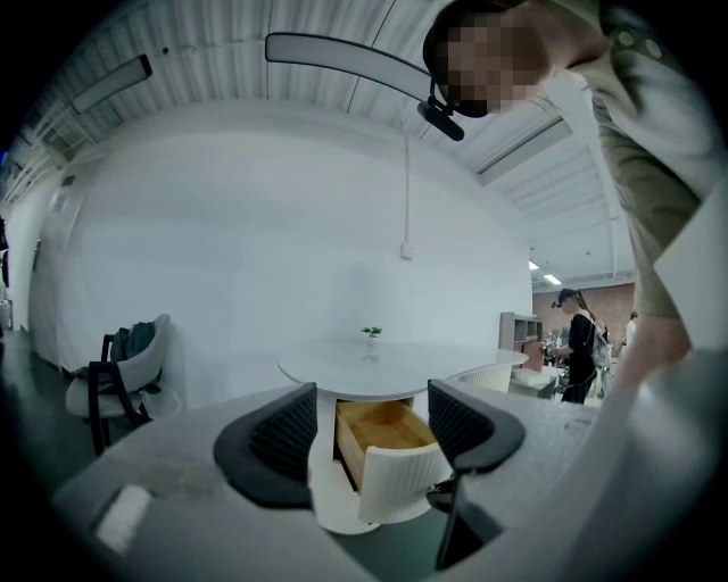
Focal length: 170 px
The spot at pixel (463, 180) closer than the spot at pixel (306, 229)?
no
Tell me how far into the scene the spot at pixel (262, 177) sits, measured from the camera. I need it in centimetres. Answer in a sentence.
Measured from the camera, the spot at pixel (262, 177) is 81.1cm away.
Is the spot at pixel (274, 338) at less than 100cm from the camera?
yes
How much farther from the viewer is the spot at pixel (433, 146) than the spot at pixel (336, 285), in centimetres? Answer in a sentence.
The spot at pixel (433, 146) is farther from the camera than the spot at pixel (336, 285) by 39.2cm.
Estimate the camera's range to the spot at pixel (276, 191). I need it in centimetres. Answer in a sentence.
The estimated depth of the spot at pixel (276, 191) from the camera is 83.8cm.
